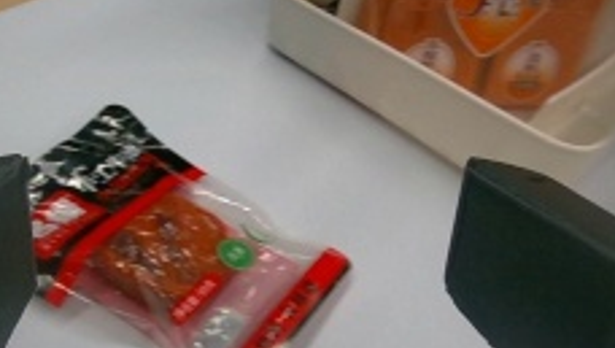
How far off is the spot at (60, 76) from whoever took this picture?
approximately 355 mm
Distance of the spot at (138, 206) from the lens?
approximately 268 mm
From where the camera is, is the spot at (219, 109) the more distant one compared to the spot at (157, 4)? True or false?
false
